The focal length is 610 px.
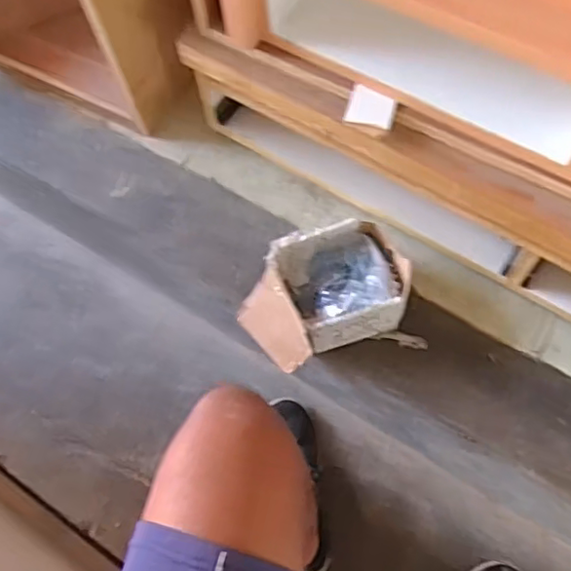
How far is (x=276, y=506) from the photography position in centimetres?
44.9

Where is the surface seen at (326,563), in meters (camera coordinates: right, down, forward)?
(0.061, 0.412, 0.896)

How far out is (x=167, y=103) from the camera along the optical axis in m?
0.98

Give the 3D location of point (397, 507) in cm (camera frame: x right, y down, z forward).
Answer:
(17.1, 33.9, 92.5)

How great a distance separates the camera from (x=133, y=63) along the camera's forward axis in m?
0.90

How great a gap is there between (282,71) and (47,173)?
54.6 cm

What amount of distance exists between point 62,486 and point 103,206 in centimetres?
47.5

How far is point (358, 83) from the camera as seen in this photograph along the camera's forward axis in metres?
0.71

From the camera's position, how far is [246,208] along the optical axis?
36.25 inches

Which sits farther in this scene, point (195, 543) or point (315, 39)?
point (315, 39)

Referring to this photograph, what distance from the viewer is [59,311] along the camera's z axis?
115.3 cm

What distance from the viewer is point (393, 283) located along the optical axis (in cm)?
78.1

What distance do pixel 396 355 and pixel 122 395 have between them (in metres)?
0.51

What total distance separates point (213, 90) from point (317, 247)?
297mm

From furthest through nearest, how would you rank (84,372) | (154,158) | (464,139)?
(84,372), (154,158), (464,139)

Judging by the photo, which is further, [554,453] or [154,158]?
[154,158]

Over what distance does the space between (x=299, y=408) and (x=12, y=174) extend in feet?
2.22

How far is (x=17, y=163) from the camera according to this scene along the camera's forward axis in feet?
3.60

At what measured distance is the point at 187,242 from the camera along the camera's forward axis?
91.6 cm

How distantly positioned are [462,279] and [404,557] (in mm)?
425

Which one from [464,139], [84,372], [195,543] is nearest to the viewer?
[195,543]

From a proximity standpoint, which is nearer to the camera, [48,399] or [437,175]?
[437,175]

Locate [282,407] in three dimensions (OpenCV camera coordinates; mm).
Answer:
(-6, 202, 1001)
